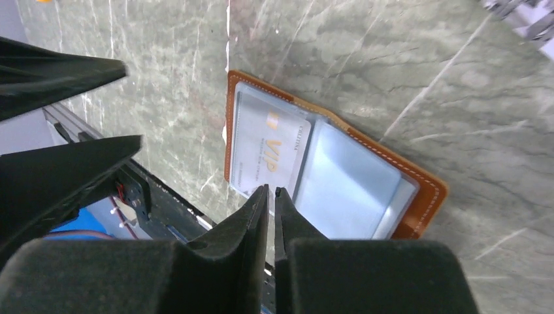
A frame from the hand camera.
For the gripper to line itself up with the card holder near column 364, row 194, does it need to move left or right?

Right.

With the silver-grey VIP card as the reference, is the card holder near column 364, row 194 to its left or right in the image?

Right.

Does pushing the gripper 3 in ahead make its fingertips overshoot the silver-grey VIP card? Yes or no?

Yes.

